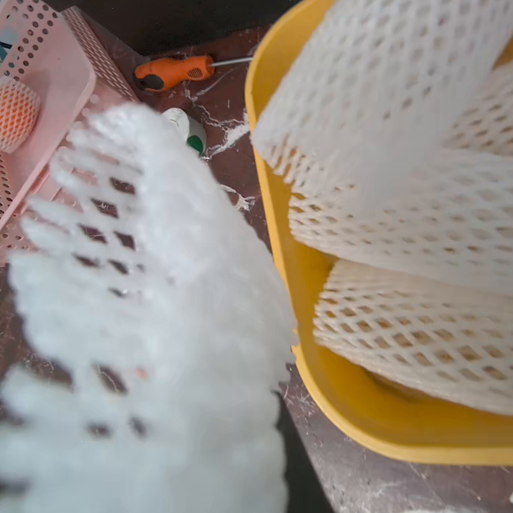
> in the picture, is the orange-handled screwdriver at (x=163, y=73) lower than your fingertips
no
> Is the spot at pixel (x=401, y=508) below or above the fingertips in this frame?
below
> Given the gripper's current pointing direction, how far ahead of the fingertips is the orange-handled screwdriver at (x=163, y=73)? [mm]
315
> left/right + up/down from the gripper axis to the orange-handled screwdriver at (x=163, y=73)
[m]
0.083 left, then 0.056 up
